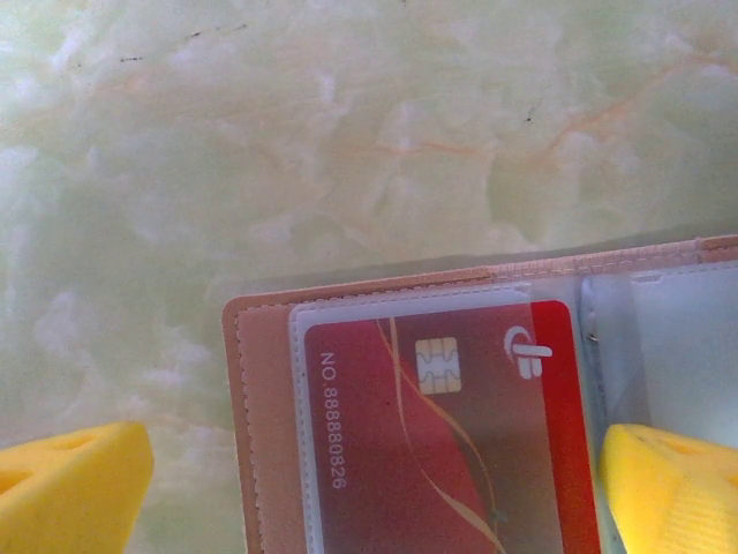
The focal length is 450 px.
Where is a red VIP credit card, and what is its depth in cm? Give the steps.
Location: (442, 424)
Edge pixels: (304, 437), (584, 427)
Apparent size = sqrt((584 - 304)**2 + (437 - 427)**2) = 280 px
True size ~ 5.8 cm
Depth = focal length * true size / apparent size = 450 * 5.8 / 280 = 9.3 cm
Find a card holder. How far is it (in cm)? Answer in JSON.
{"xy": [618, 293], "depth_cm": 9.4}
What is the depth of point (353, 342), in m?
0.095
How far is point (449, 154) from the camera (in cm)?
10.5
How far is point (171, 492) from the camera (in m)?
0.102
